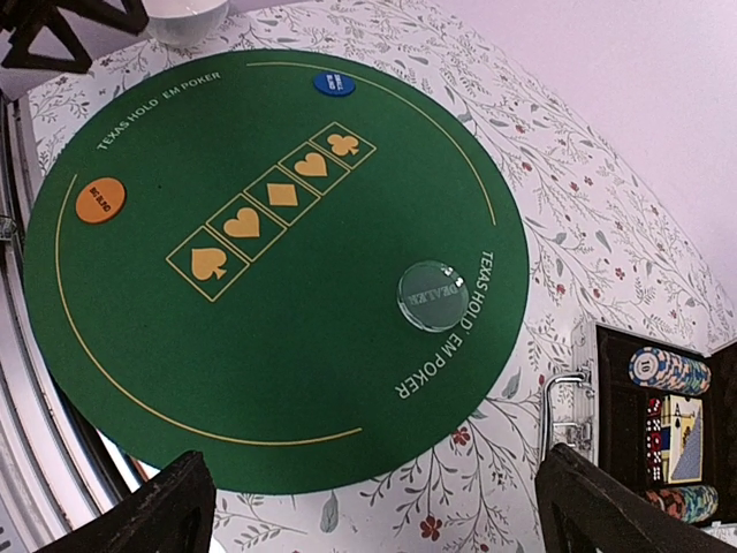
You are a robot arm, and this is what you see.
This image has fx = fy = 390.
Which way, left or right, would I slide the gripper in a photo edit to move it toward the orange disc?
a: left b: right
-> a
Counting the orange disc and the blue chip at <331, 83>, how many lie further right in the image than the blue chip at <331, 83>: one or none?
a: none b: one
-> a
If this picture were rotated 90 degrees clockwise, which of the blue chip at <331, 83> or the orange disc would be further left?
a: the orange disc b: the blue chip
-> a
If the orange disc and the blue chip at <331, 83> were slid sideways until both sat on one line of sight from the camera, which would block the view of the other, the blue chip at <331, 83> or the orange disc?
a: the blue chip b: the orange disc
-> b
